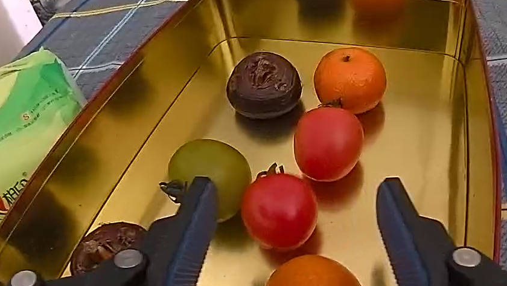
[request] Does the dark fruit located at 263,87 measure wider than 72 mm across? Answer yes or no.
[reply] no
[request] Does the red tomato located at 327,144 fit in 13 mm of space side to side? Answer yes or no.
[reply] no
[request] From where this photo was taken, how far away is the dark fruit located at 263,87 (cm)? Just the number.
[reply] 19.8
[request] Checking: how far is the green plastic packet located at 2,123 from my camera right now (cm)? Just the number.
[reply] 15.2
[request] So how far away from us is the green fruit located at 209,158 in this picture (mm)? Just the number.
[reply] 149
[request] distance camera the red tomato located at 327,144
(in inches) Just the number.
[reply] 6.2
